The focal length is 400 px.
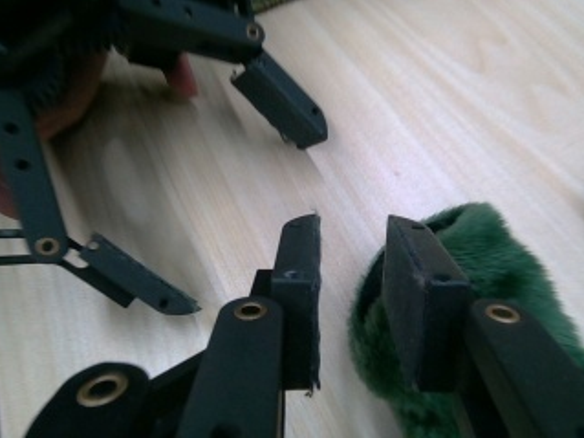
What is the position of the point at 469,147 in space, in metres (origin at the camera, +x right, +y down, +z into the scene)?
(0.076, -0.030, 0.166)

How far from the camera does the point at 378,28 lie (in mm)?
206

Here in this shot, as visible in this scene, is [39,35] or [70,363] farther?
[70,363]

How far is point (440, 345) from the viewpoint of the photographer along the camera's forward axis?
7.2cm

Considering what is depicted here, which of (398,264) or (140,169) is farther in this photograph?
(140,169)

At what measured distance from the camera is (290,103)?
0.509 ft

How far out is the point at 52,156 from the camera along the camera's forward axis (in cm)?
19.8

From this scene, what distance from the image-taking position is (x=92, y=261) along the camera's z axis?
4.77 inches

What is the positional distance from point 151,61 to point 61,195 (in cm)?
7.5

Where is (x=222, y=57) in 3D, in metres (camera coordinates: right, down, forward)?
(-0.027, -0.062, 0.154)

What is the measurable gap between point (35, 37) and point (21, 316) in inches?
4.18

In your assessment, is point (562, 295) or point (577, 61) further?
point (577, 61)

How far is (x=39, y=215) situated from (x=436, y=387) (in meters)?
0.112

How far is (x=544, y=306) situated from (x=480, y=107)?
0.116 metres

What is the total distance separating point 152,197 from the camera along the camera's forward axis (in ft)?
0.585

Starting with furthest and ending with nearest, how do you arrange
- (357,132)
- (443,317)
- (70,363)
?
(357,132), (70,363), (443,317)

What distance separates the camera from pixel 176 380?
0.062 m

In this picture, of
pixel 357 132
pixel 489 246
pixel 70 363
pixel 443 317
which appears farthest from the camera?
pixel 357 132

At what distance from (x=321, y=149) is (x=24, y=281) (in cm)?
13.5

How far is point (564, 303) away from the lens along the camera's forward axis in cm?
13.2

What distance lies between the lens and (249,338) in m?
0.063

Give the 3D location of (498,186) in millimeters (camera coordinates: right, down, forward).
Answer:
(83, -13, 156)

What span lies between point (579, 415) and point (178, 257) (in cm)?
14.2
